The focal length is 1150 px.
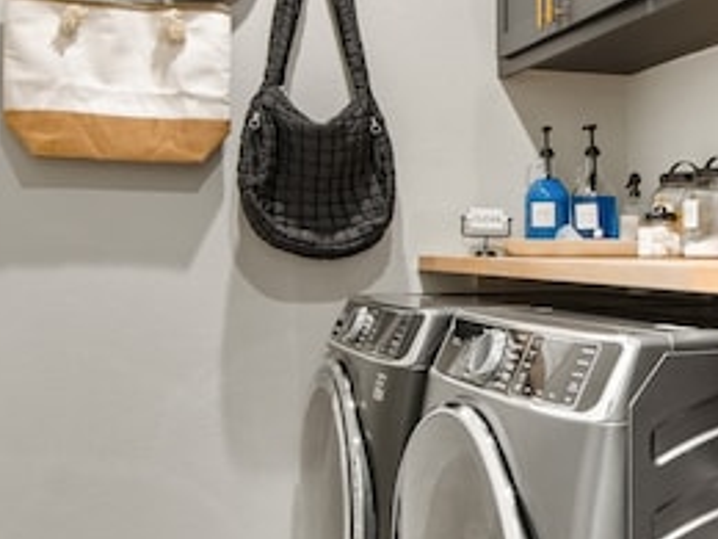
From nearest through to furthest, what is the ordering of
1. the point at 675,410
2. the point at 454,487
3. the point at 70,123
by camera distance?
the point at 675,410, the point at 454,487, the point at 70,123

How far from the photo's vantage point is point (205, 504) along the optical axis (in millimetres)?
3041

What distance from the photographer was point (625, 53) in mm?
2815

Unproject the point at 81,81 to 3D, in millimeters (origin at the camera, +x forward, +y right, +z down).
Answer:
(2834, -647, -447)

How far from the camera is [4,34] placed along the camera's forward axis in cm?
286

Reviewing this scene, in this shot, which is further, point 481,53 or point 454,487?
point 481,53

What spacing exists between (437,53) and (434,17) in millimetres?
98

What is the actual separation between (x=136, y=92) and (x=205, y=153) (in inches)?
8.5

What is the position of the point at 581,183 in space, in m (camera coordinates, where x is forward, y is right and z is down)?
(3.16, 0.62, -0.24)

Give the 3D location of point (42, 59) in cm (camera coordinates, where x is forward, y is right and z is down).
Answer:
(282, -73, -49)

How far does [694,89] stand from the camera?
2.80 metres

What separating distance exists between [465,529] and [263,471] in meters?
1.29

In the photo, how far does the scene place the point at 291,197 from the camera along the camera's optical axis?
301 centimetres

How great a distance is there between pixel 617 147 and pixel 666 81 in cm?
29

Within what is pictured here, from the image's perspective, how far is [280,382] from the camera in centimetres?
306

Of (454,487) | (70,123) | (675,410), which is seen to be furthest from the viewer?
(70,123)

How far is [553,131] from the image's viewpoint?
3185 millimetres

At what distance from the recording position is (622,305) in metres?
2.58

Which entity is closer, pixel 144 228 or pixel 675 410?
pixel 675 410

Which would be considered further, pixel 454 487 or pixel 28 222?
pixel 28 222

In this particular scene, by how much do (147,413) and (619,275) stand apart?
4.63ft

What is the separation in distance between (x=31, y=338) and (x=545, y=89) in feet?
4.87

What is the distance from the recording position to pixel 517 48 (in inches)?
117
